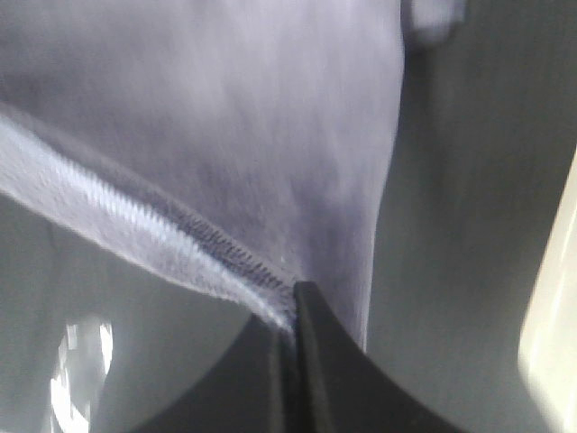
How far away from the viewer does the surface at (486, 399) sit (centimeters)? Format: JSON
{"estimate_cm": 33.5}
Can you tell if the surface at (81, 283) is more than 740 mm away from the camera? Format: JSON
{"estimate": false}
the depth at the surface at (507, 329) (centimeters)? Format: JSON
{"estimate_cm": 33.1}
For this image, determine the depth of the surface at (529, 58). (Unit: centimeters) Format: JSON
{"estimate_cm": 32.7}
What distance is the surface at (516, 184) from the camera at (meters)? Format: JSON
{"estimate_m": 0.329}
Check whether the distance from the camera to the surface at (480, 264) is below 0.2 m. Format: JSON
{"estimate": false}
